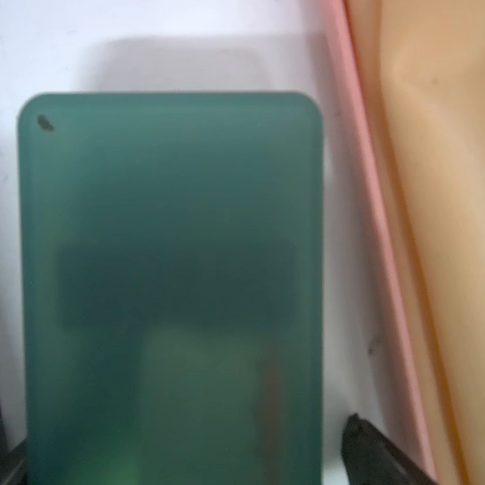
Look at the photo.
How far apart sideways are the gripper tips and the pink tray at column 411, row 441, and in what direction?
Right 6.3 cm
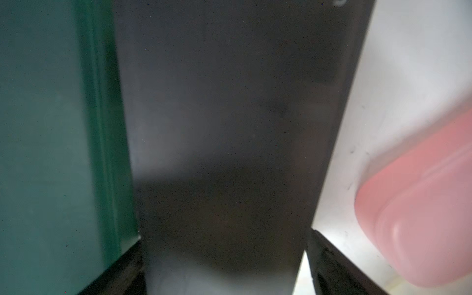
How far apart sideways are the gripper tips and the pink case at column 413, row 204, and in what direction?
Right 8.3 cm
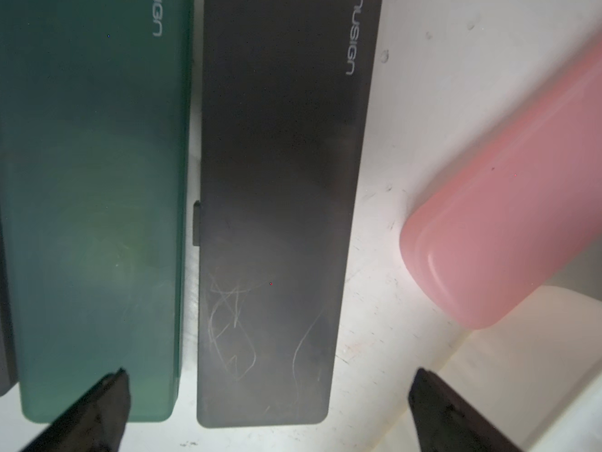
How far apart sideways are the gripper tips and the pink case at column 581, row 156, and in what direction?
Right 15.6 cm
